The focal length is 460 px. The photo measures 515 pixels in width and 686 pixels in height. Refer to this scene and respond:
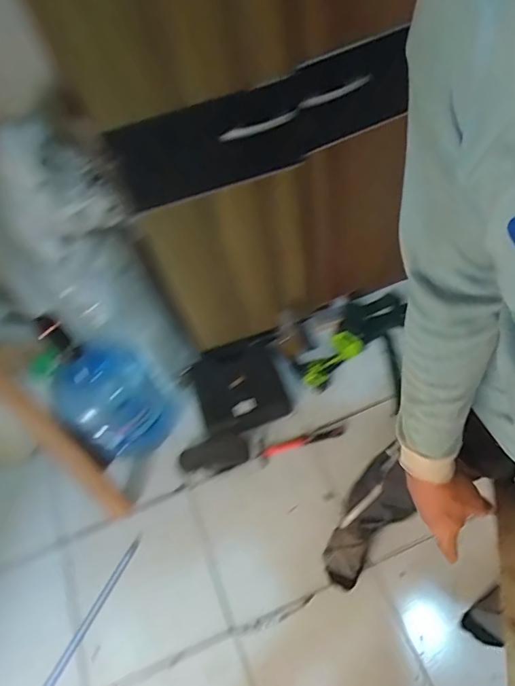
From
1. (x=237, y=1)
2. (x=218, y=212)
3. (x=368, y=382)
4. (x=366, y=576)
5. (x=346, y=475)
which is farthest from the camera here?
(x=368, y=382)

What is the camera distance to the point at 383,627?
1.157m

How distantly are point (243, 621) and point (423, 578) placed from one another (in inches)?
18.70

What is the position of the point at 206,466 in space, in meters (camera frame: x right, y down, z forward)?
(-0.151, 0.365, 1.365)

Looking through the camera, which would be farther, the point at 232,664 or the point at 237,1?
the point at 232,664

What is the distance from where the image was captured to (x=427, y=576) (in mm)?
1192

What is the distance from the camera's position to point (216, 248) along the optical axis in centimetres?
120.9

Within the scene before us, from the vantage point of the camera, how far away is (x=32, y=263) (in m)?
1.126

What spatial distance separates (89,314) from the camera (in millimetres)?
1290

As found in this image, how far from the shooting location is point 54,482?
4.355ft

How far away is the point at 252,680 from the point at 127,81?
1.314 meters

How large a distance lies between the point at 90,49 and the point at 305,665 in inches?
52.21

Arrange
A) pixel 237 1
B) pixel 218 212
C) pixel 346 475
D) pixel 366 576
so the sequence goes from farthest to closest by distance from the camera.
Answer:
pixel 346 475, pixel 366 576, pixel 218 212, pixel 237 1

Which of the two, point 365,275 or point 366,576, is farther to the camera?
point 365,275

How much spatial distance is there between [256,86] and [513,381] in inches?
28.67

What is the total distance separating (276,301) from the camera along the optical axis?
1461 mm

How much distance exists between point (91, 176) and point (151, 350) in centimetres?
54.0

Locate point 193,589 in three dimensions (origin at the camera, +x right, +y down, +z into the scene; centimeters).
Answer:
(-17.0, 65.3, 122.9)

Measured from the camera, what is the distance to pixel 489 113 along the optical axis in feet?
0.774

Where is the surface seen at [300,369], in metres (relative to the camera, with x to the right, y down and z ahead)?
(0.142, 0.086, 1.521)

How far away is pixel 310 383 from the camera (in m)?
1.456

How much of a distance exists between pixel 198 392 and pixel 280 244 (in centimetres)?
50.2

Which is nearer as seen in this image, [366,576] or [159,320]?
[366,576]
